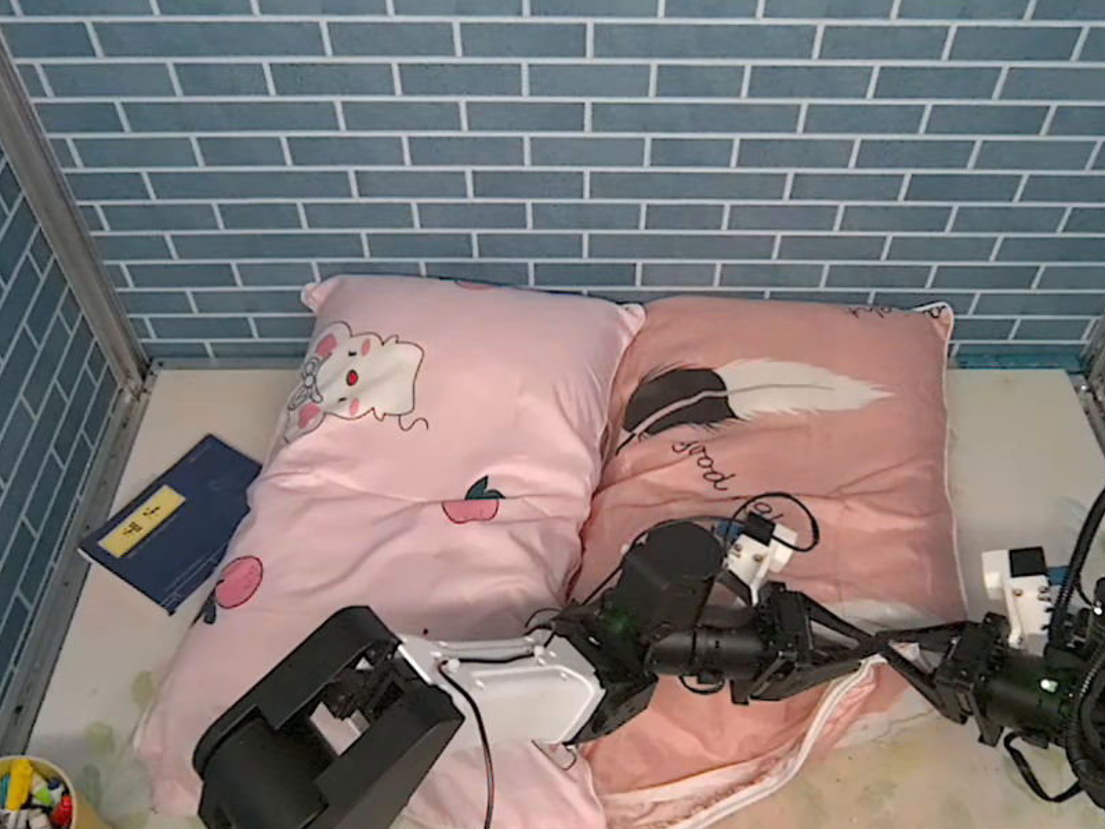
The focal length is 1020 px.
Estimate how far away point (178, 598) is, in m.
1.017
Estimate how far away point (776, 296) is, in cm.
120.2
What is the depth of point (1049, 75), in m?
0.980
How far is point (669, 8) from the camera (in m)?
0.931
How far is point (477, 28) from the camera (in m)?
0.948
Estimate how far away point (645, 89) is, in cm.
99.8
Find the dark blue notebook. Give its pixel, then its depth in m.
(176, 531), 1.075 m
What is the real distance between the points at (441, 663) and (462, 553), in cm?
36.7
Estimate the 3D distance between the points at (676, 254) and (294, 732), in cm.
76.8
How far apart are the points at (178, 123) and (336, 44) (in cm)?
19.2
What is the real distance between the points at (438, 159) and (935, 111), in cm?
50.6
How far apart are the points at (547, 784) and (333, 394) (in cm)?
45.3
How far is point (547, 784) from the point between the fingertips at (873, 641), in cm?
28.6
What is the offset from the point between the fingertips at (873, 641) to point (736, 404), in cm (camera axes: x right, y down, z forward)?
-6.8, -20.4, 27.2
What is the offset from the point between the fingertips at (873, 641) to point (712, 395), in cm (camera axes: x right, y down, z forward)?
-9.4, -21.3, 27.3
